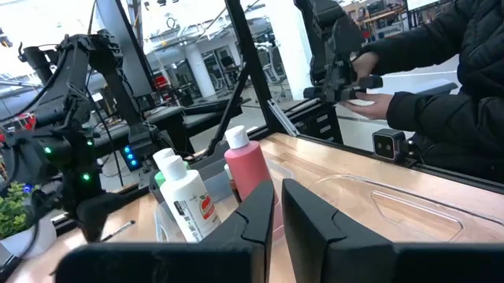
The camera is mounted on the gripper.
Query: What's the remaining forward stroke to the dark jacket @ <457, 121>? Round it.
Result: 30 centimeters.
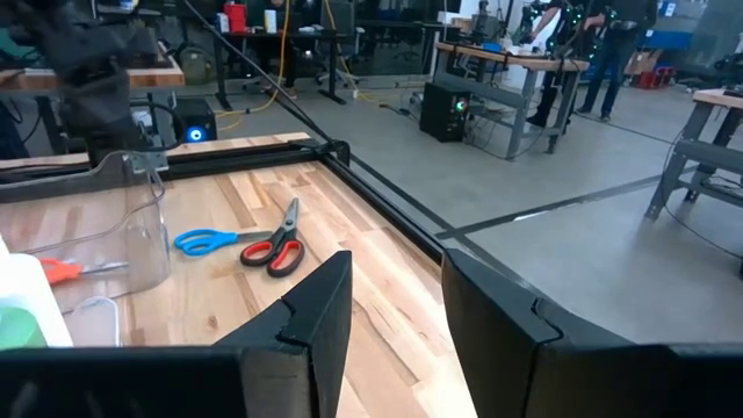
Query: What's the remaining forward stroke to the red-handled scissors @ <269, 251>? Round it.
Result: 33 centimeters.
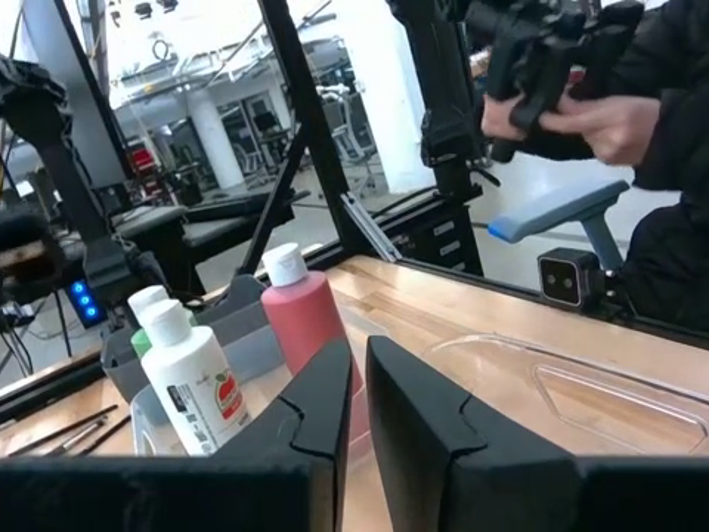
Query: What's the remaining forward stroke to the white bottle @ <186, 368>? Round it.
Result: 17 centimeters.
